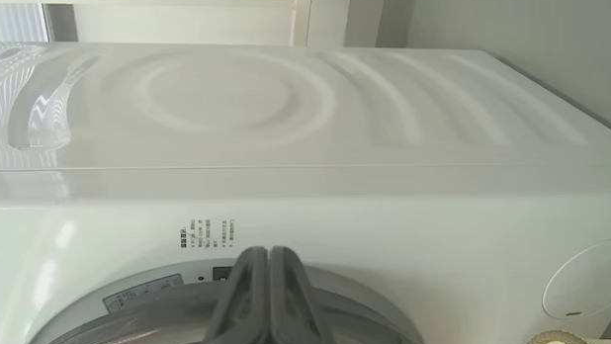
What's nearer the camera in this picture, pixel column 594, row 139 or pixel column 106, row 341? Pixel column 106, row 341.
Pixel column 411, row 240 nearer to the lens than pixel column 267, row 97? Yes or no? Yes.
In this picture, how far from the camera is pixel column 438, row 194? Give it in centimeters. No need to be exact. 44 centimetres.
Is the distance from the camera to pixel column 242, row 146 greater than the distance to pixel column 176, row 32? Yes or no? No.
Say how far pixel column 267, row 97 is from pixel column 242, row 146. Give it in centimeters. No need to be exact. 14 centimetres.
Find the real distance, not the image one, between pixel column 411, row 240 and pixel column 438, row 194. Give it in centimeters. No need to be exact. 5 centimetres.
